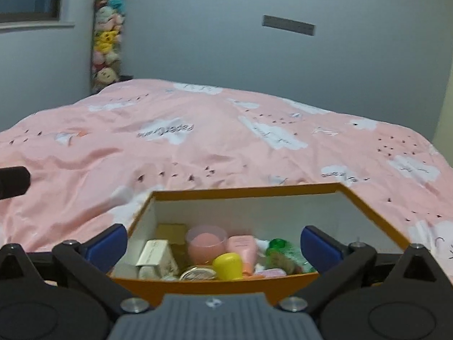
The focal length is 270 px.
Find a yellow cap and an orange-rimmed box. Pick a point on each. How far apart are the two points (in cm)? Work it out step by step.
Yellow cap: pixel (228, 265), depth: about 30.8 cm
Orange-rimmed box: pixel (264, 212), depth: about 40.8 cm
Difference in the image plane: about 7.6 cm
Depth difference = 40.8 - 30.8 = 10.0 cm
Total distance = sqrt(difference in the image plane^2 + depth difference^2) = sqrt(7.6^2 + 10.0^2) = 12.6 cm
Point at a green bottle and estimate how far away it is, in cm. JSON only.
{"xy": [282, 254], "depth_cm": 34.8}
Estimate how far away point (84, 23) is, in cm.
181.3
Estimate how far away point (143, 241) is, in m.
0.330
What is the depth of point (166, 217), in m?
0.410
